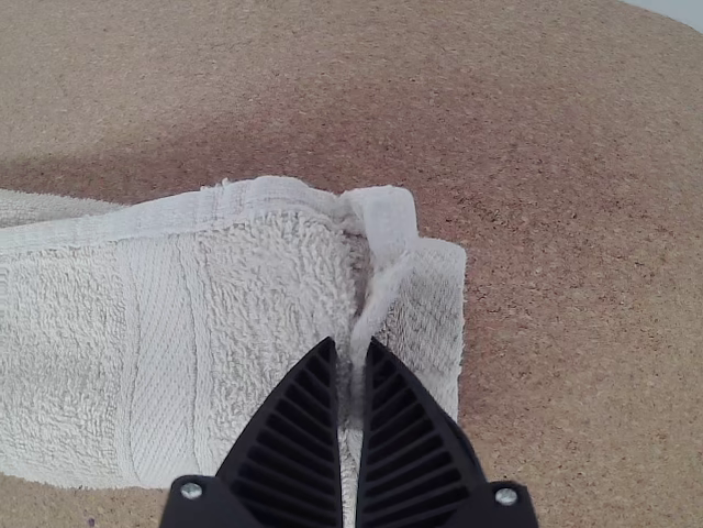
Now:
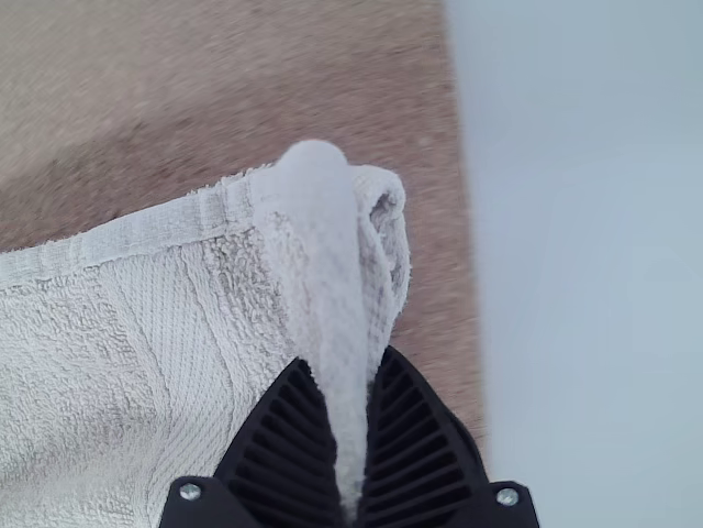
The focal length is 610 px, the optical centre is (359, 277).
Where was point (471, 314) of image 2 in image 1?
out of view
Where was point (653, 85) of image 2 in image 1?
out of view
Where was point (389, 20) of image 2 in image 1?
out of view
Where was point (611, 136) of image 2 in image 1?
out of view
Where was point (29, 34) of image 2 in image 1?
[478, 21]
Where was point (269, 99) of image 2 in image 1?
[689, 192]
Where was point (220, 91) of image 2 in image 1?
[658, 169]
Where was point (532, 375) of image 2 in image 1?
out of view
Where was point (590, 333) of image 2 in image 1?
out of view
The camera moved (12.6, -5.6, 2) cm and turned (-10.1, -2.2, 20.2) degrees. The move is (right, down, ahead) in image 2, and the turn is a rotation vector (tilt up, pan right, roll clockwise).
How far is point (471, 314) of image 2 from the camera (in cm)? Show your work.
Match in image 1: out of view, so can't triangulate
Depth by eye ≈ 14.3 cm
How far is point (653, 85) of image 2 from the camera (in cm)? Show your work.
Match in image 1: out of view, so can't triangulate
Depth by eye ≈ 14.1 cm
